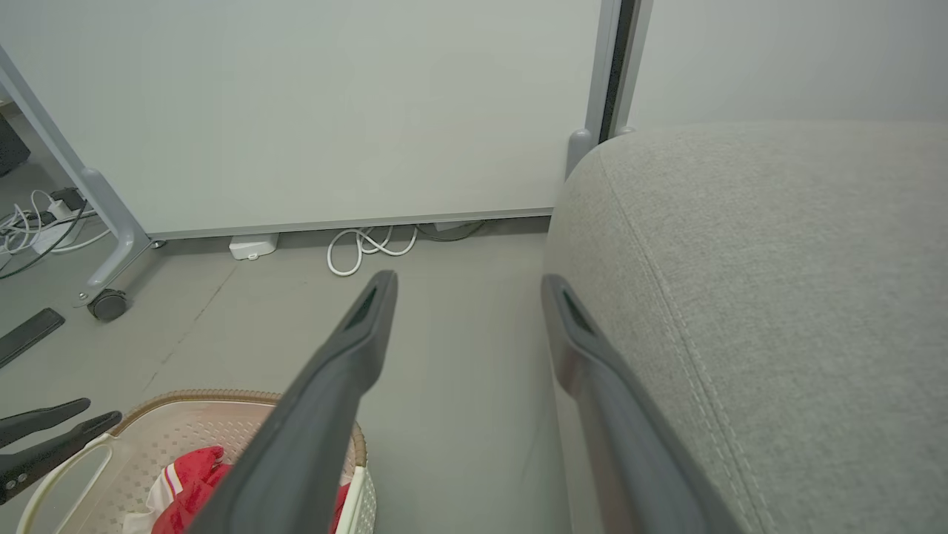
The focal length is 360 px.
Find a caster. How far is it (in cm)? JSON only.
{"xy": [109, 304], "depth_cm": 67.0}
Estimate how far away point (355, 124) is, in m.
0.61
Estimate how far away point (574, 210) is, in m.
0.35
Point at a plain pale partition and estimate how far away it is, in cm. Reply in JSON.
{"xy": [334, 112], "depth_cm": 60.1}
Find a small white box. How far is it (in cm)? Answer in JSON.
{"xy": [253, 245], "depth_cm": 78.7}
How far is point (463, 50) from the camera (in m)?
0.54
